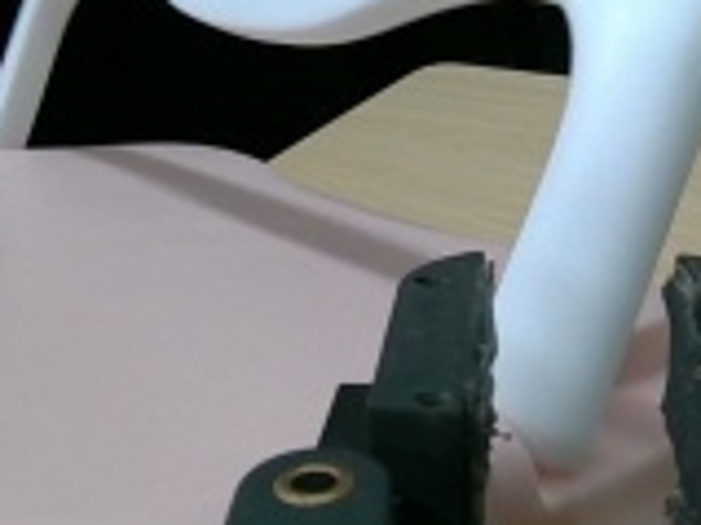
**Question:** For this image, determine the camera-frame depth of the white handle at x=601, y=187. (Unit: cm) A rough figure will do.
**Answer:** 10 centimeters

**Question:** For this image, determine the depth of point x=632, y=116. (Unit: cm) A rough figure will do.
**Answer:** 10 centimeters

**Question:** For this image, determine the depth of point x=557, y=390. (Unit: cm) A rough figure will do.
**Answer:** 10 centimeters

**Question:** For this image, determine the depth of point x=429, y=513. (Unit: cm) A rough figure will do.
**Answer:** 7 centimeters

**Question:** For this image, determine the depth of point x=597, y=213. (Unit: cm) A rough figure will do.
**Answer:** 10 centimeters

